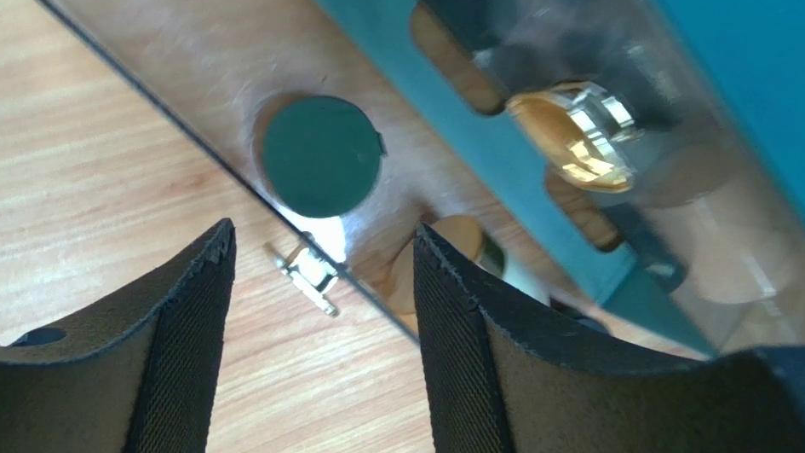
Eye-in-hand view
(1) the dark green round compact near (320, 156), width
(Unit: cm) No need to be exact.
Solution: 6
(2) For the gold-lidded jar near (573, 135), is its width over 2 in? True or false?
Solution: false
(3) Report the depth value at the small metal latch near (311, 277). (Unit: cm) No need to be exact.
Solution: 26
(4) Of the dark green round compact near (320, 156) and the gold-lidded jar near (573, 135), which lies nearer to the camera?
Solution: gold-lidded jar
